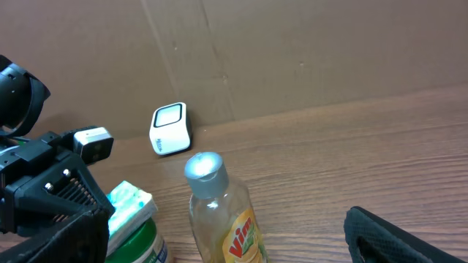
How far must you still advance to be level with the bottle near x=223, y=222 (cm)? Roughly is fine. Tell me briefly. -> 7cm ahead.
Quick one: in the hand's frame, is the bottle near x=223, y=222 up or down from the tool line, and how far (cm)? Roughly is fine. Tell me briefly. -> Looks like 7cm down.
